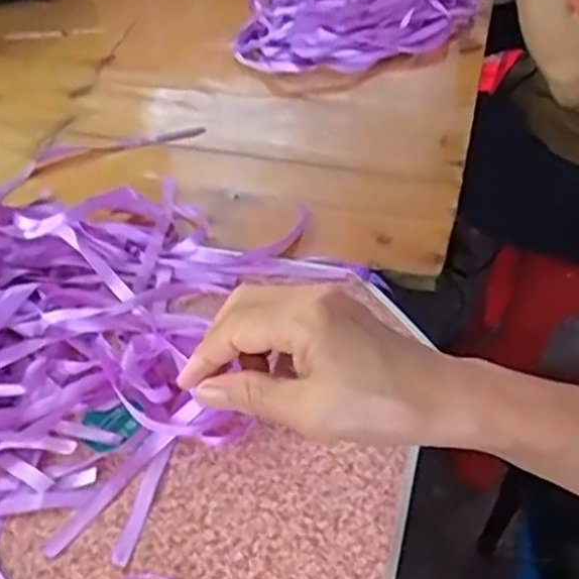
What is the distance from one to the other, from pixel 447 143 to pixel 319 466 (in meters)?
0.357

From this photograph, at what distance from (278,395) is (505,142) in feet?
2.229

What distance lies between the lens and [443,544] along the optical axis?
1.079 metres

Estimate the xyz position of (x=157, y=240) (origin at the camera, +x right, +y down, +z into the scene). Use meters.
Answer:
(-0.102, -0.037, 0.556)

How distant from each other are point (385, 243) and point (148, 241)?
18.3cm

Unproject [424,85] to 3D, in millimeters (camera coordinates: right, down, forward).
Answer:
(135, -205, 739)

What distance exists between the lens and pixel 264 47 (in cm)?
80.2

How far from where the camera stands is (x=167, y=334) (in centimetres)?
47.6

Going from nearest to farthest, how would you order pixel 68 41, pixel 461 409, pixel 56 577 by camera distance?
1. pixel 461 409
2. pixel 56 577
3. pixel 68 41

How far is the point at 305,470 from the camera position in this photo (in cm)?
41.0

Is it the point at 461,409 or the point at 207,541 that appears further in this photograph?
the point at 207,541

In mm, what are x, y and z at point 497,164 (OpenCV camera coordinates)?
(265, -158, 932)

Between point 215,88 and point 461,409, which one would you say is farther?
point 215,88

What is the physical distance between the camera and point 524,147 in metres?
0.903

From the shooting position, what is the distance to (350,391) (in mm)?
335

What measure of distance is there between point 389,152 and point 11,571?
46.1 cm

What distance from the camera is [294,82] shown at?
2.554 ft

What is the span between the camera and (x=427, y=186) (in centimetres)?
61.1

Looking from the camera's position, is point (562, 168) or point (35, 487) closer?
point (35, 487)

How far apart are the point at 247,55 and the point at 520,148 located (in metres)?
0.358

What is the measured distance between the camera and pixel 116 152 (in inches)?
26.14

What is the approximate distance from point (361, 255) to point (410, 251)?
3.7 centimetres

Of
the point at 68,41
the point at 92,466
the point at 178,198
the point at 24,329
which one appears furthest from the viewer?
the point at 68,41
